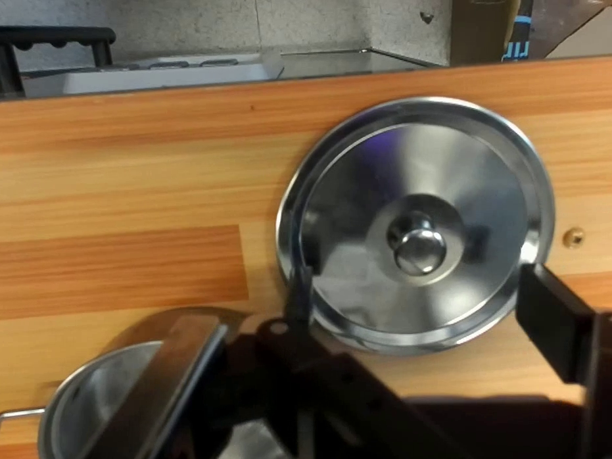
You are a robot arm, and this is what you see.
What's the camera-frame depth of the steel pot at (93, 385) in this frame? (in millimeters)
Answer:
Estimated at 167 mm.
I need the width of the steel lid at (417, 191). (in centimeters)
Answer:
Around 9.6 cm across.
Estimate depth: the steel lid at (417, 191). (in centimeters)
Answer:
Looks like 16.1 cm.
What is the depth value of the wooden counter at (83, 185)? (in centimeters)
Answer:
Maybe 16.1 cm.
